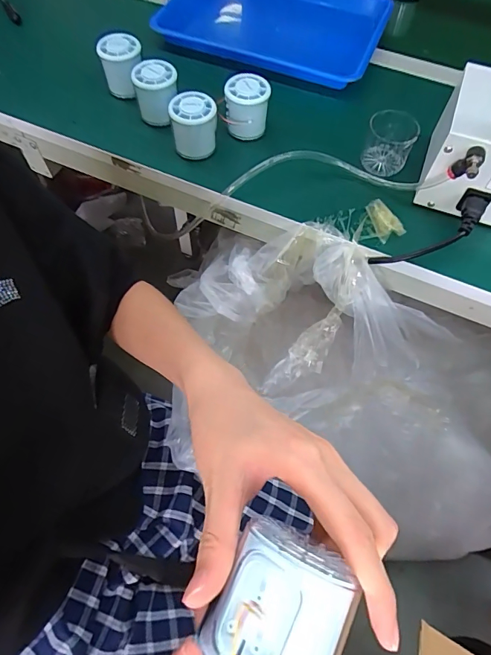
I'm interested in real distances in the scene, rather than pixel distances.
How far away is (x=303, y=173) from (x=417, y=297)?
211 mm

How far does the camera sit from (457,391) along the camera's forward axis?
2.030ft

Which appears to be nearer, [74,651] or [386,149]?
[74,651]

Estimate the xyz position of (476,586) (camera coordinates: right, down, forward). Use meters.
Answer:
(0.526, 0.589, 0.943)

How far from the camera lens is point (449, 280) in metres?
0.47

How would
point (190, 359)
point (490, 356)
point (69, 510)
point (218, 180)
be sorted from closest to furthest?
1. point (190, 359)
2. point (69, 510)
3. point (218, 180)
4. point (490, 356)

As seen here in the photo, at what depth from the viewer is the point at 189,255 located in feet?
4.48

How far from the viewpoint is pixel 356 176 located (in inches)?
20.68

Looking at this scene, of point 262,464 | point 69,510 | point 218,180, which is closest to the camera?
point 262,464

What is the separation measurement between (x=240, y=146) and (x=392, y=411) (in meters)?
0.42

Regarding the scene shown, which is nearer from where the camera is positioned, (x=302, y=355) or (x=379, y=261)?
(x=379, y=261)

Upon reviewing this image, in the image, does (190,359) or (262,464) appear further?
(190,359)

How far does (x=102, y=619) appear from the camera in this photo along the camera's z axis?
447 millimetres

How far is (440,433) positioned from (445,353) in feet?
0.42

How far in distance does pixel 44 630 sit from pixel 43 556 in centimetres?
9.3

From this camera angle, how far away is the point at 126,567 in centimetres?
45.3

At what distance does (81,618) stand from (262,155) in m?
0.58

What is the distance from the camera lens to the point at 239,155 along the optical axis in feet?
1.81

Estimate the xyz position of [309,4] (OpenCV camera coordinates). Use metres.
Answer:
(0.107, -0.543, 0.697)

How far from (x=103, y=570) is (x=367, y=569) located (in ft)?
1.32

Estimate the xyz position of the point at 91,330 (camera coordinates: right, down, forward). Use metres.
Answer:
(-0.135, 0.003, 0.361)

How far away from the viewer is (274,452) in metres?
0.20

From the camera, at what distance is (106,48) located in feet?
1.80
